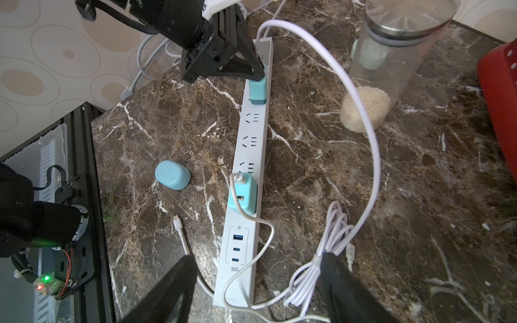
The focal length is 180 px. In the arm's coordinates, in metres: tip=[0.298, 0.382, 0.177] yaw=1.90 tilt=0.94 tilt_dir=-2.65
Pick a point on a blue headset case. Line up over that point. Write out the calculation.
Blue headset case: pixel (172, 174)
Spot straight below the gripper: (284, 259)
Offset right in the picture ≈ -0.172 m
Offset up in the picture ≈ 0.113 m
Picture right, in the arm's axes = (cos(yaw), sin(yaw)) = (cos(1.90), sin(1.90)) = (-0.323, 0.946)
Picture up, in the arm's axes = (-sin(yaw), cos(yaw)) = (-0.946, -0.323)
Move = offset right × picture right + offset up × picture up = -0.172 × (-0.323, 0.946) + 0.113 × (-0.946, -0.323) = (-0.051, -0.199) m
New position = tip + move = (0.298, 0.382) + (-0.051, -0.199) = (0.247, 0.183) m
Length of the move = √((-0.051)² + (-0.199)²) = 0.205 m
Already lined up (within 0.02 m)? 0.205 ≥ 0.02, so no
